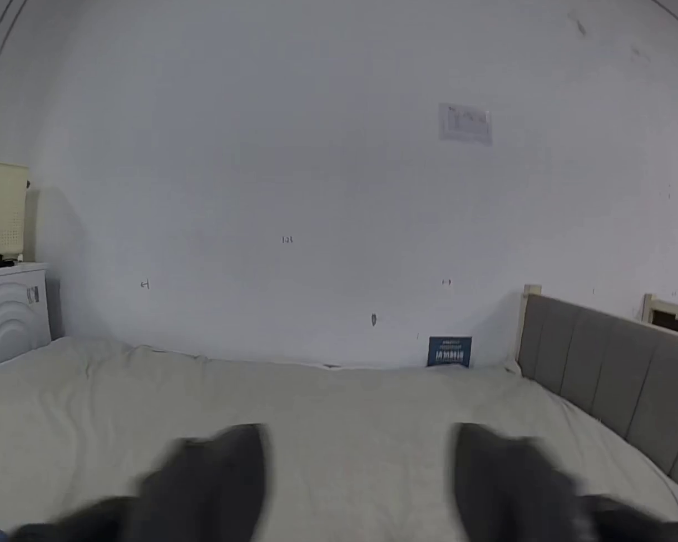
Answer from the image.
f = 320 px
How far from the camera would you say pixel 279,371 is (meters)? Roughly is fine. Roughly 1.04 meters from the viewpoint.
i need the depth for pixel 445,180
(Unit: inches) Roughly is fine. Depth: 44 inches.
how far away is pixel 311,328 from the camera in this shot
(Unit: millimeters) Its depth is about 1173 millimeters.
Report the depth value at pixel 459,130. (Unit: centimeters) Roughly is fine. 111 centimeters from the camera.
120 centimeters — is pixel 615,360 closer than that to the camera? yes
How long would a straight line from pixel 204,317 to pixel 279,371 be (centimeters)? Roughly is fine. That's roughly 40 centimeters.
